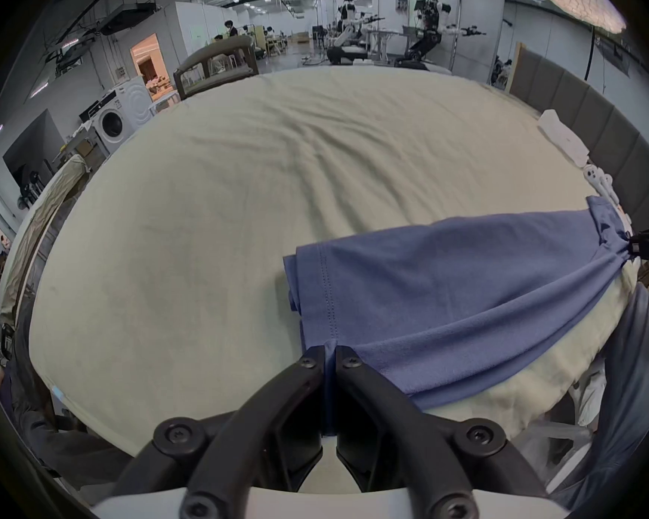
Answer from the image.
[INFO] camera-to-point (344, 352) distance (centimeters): 10
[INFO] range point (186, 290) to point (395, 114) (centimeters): 43
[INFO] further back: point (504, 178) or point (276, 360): point (504, 178)
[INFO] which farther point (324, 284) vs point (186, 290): point (186, 290)
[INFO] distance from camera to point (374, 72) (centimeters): 55
